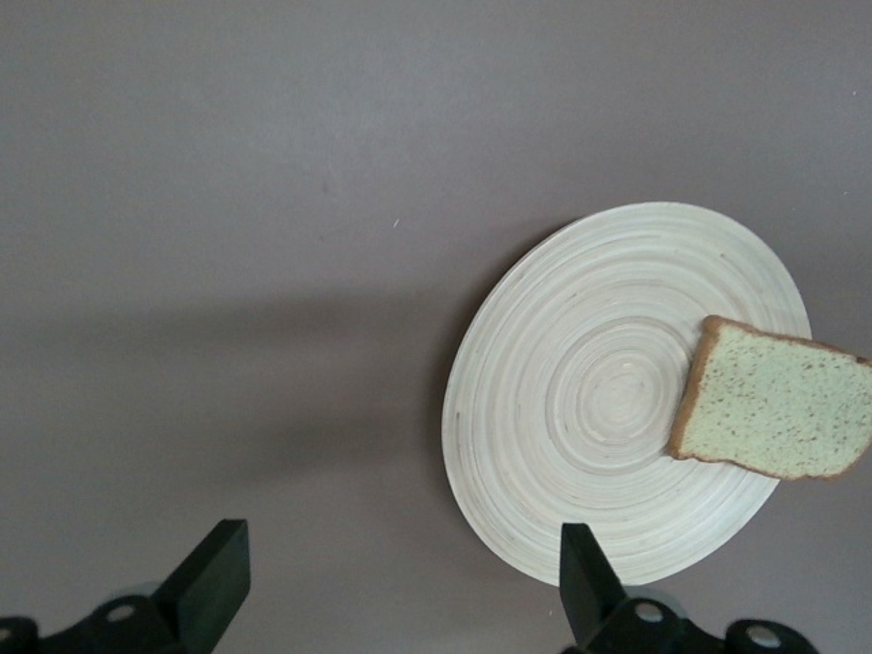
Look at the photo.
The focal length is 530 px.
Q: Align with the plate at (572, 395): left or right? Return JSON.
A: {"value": "right"}
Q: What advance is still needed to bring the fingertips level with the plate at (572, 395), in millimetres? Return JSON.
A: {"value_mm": 238}
